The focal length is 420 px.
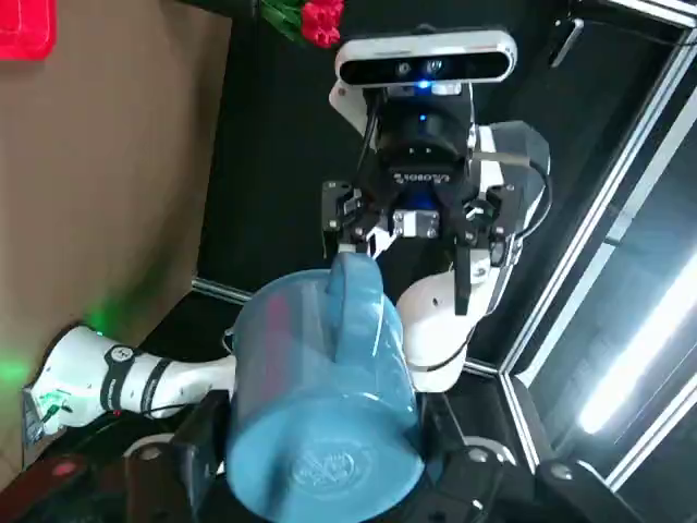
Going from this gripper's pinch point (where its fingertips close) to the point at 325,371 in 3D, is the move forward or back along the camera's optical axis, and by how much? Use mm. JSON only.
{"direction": "back", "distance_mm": 30}

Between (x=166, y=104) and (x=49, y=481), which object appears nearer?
(x=49, y=481)

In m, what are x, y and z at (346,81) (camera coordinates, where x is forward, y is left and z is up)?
(0.250, 0.002, 0.111)

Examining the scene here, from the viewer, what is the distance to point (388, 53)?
23.5 cm

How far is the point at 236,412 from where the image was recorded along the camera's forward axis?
12.9 cm

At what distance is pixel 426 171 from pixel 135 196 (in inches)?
32.84

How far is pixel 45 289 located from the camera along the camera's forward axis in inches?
27.87

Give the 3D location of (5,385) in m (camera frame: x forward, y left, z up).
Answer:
(0.682, 0.560, -0.191)

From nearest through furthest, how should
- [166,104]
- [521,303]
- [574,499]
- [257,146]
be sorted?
[574,499], [166,104], [257,146], [521,303]

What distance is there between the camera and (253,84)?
1.191 meters

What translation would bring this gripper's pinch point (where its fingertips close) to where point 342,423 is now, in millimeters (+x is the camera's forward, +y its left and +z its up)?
(-34, -6, 5)

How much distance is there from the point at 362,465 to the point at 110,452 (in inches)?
36.94

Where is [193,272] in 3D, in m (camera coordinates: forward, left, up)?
(1.449, 0.539, -0.019)

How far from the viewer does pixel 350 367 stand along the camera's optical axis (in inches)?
5.04

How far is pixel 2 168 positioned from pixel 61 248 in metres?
0.195

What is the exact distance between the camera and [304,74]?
1.167m

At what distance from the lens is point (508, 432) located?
134.1 centimetres

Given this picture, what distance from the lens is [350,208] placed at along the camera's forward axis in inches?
11.75

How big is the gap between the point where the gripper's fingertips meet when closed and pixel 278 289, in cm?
4.7

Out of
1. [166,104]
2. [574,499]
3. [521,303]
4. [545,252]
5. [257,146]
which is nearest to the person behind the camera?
[574,499]

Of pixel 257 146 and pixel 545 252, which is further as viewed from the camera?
pixel 545 252

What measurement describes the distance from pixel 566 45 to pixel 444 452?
126.3 cm

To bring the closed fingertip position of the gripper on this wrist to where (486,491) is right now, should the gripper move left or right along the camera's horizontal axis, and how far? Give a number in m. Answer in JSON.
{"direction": "right", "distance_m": 0.036}

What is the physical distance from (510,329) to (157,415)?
1164 mm

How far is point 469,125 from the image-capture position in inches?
10.47

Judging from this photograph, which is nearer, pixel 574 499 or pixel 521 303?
pixel 574 499

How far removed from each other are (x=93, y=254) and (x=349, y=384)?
861mm
